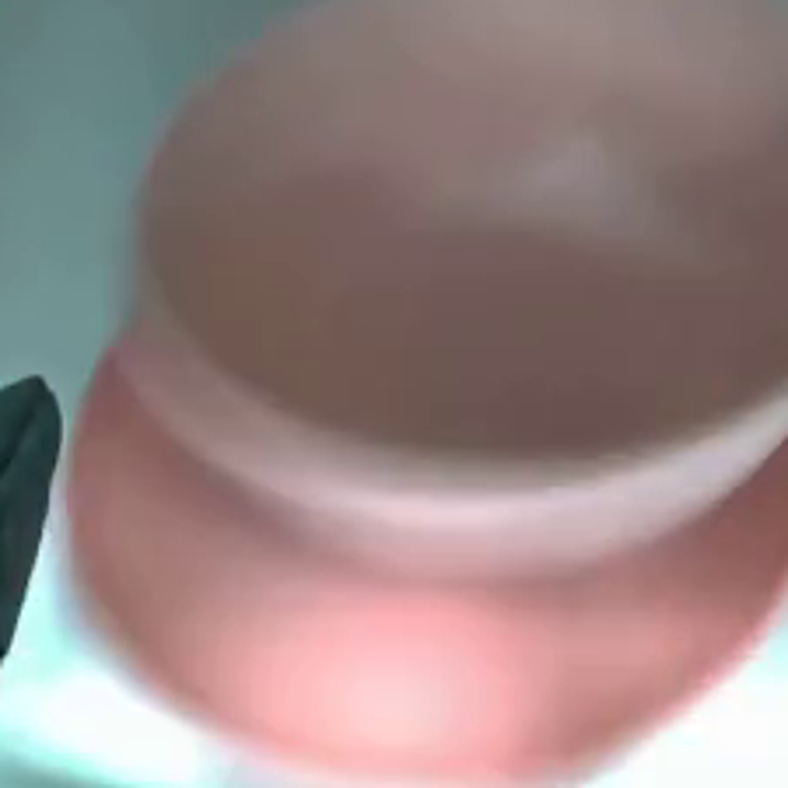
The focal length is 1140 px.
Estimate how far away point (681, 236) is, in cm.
23.1
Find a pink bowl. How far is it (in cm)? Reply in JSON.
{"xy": [520, 197], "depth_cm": 24.5}
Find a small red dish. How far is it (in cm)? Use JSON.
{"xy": [397, 684], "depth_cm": 21.8}
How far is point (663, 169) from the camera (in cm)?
23.2
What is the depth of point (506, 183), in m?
0.245
